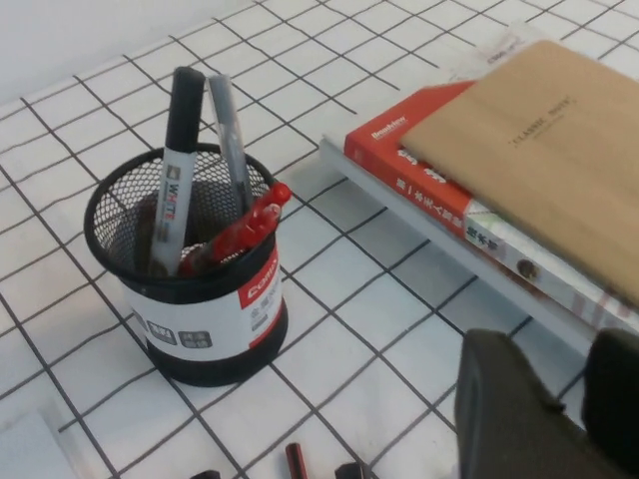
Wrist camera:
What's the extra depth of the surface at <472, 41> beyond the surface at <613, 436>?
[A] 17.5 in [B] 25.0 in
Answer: [A]
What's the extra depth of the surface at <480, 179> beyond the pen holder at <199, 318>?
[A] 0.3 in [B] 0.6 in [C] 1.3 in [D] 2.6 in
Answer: [D]
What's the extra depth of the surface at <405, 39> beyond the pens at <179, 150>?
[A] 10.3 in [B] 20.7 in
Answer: [A]
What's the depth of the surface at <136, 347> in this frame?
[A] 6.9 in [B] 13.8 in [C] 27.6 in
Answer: [B]
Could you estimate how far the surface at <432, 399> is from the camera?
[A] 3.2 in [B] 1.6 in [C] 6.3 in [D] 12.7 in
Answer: [D]
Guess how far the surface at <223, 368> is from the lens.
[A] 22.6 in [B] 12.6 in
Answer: [B]
